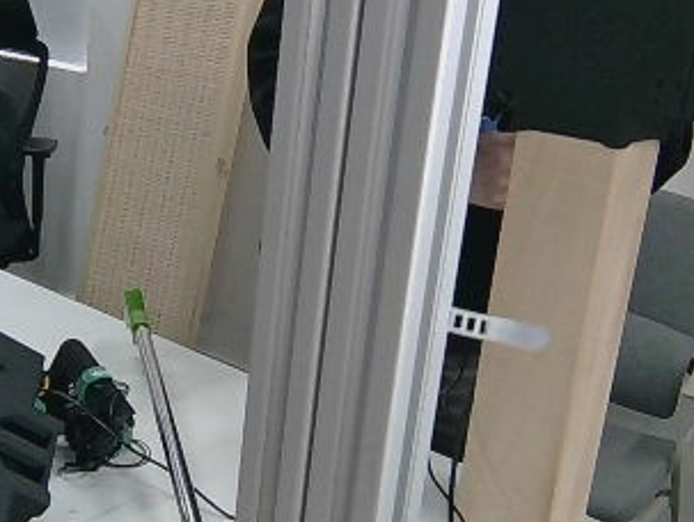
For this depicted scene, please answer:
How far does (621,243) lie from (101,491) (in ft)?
1.811

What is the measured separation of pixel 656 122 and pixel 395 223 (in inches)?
24.75

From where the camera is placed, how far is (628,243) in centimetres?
100.1

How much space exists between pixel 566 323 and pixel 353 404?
64.7 cm

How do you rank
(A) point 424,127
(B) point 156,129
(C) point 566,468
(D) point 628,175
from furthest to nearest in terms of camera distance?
(B) point 156,129, (C) point 566,468, (D) point 628,175, (A) point 424,127

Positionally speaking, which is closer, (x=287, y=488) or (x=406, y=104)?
(x=406, y=104)

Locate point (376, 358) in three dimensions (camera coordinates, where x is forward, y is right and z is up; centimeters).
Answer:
(35.1, 0.9, -3.2)

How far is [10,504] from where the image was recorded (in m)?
0.816

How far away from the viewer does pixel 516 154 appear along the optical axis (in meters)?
0.988

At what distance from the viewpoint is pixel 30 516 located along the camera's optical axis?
83.7cm

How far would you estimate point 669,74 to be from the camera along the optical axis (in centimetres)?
90.0

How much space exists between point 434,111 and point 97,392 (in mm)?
817

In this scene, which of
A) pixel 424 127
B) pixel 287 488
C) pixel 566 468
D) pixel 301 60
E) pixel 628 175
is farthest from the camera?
pixel 566 468

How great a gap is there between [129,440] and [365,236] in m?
0.851

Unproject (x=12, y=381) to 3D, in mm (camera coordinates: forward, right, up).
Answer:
(911, -296, -107)

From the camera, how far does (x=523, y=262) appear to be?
1.001 m

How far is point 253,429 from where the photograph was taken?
0.389 metres

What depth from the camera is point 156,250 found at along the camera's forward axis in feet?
9.181

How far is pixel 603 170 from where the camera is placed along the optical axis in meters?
0.942

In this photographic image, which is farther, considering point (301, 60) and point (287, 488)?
point (287, 488)

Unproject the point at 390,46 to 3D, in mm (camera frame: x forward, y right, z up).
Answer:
(331, 13, 66)

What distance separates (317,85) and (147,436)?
34.76 inches
